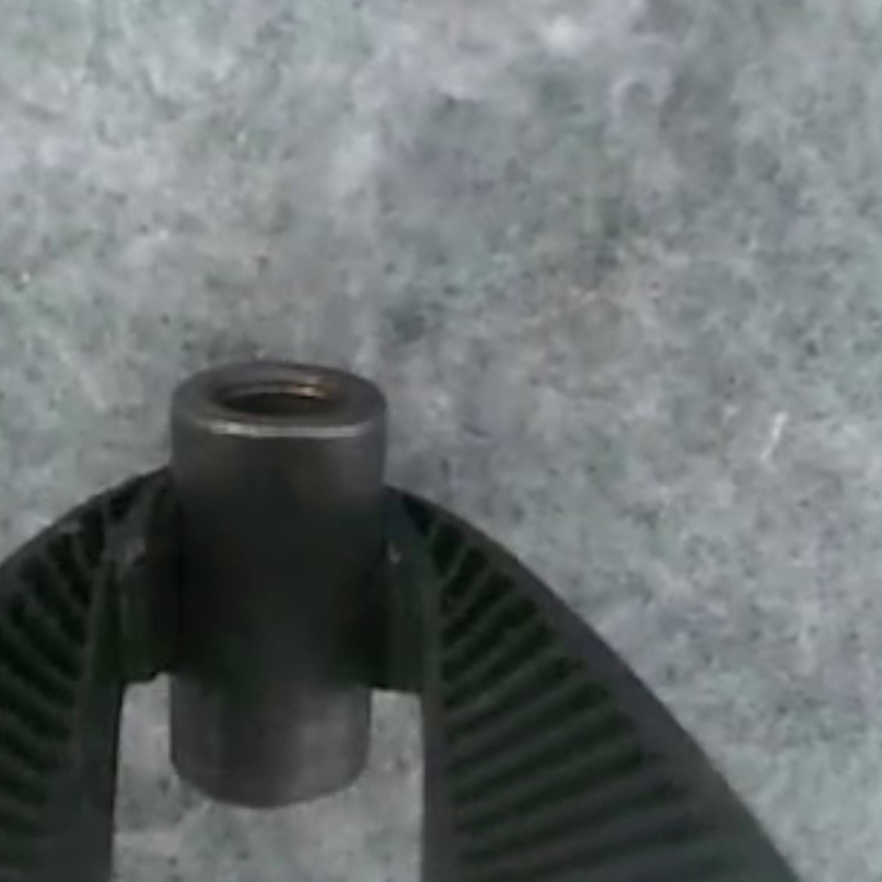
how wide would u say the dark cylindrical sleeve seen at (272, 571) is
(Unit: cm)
about 2 centimetres
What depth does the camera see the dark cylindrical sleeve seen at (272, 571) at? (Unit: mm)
about 111 millimetres
